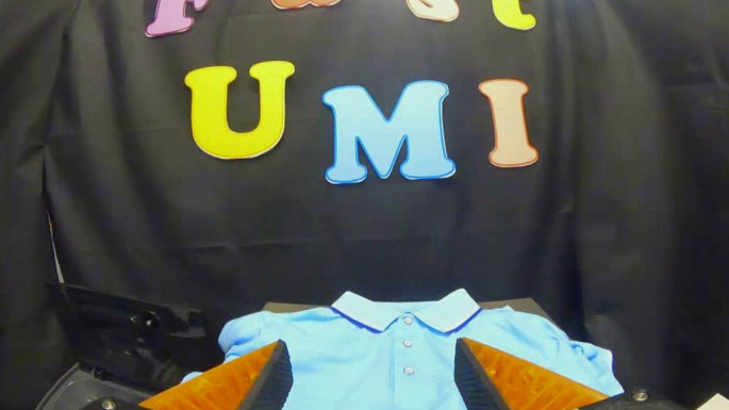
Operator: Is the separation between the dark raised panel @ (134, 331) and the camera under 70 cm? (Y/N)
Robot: Y.
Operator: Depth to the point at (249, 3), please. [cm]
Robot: 87.6 cm.
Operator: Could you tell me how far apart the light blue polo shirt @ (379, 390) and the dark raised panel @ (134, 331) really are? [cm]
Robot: 38.6 cm.
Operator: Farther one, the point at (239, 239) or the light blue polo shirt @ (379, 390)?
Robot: The point at (239, 239).
